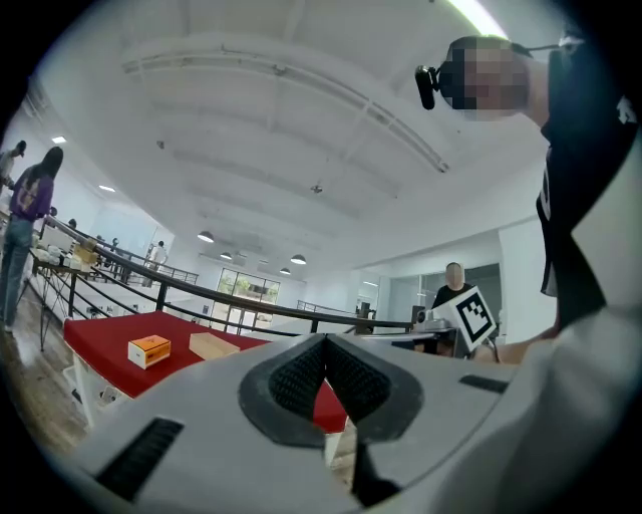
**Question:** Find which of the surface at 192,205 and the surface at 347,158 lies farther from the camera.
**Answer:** It's the surface at 192,205.

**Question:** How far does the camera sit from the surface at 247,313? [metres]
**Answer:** 6.3 m from the camera.

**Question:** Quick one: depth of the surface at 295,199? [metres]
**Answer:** I'd say 4.0 m.

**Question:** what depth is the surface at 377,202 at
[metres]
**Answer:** The surface at 377,202 sits about 3.6 m away.

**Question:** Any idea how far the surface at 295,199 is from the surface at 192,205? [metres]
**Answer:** 4.1 m or so.

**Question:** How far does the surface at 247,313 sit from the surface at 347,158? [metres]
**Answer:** Straight line: 7.0 m.

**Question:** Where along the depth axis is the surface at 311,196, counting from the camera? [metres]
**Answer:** I'd say 3.7 m.

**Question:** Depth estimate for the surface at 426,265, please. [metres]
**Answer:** It's 3.7 m away.

